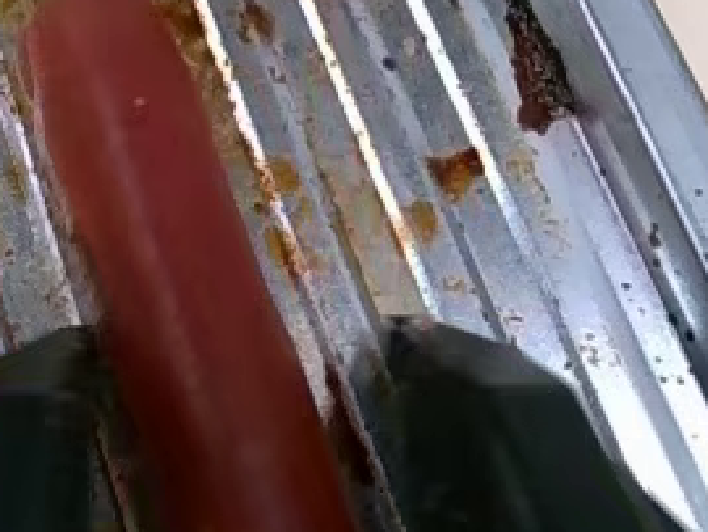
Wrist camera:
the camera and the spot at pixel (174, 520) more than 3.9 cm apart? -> yes
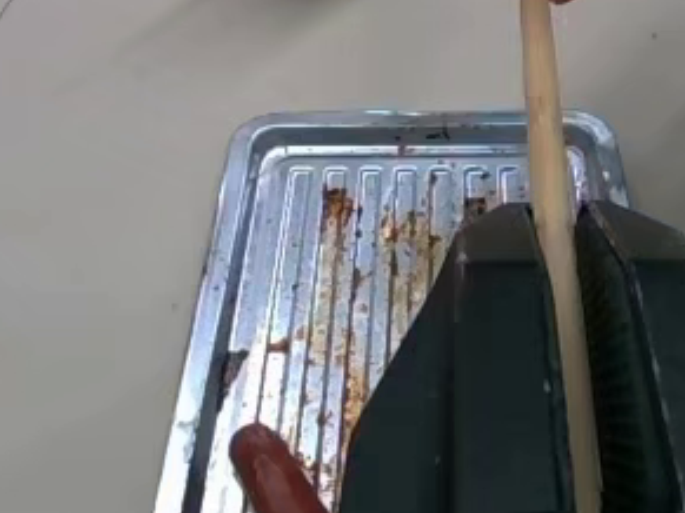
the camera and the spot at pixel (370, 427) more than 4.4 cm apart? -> yes
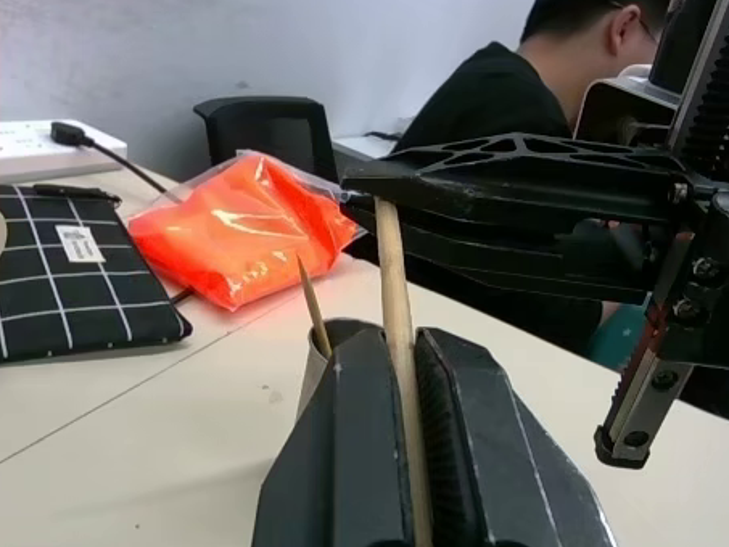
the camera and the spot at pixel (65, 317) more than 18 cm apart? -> yes
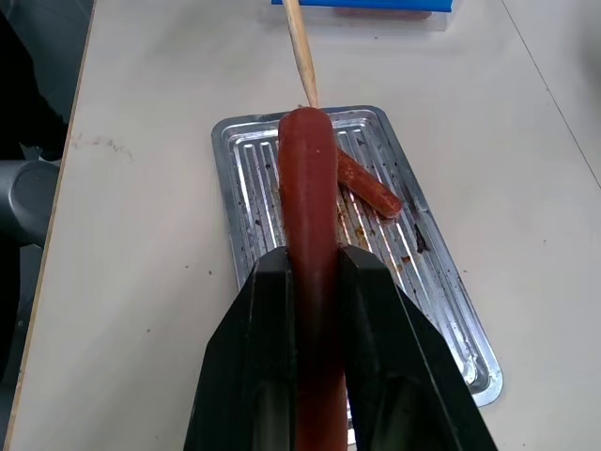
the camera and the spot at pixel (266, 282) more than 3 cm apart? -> yes
